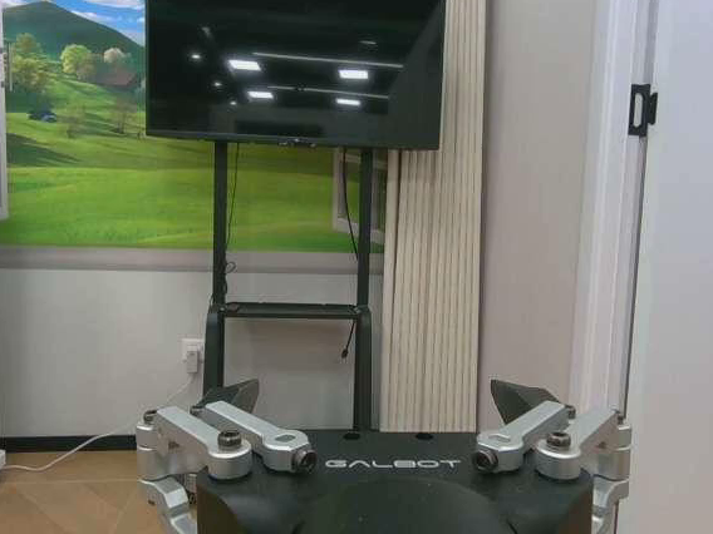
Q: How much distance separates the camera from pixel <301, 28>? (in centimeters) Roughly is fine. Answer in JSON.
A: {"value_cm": 159}
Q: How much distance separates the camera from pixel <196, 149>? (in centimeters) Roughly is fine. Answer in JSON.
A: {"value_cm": 180}
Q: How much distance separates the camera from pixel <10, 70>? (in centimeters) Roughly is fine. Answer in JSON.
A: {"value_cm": 170}
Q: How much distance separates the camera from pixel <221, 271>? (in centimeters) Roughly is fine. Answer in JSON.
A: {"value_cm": 174}
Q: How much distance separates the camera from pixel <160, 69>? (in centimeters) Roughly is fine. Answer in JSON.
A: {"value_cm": 155}
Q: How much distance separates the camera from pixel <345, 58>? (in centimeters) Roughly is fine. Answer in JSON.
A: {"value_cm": 162}
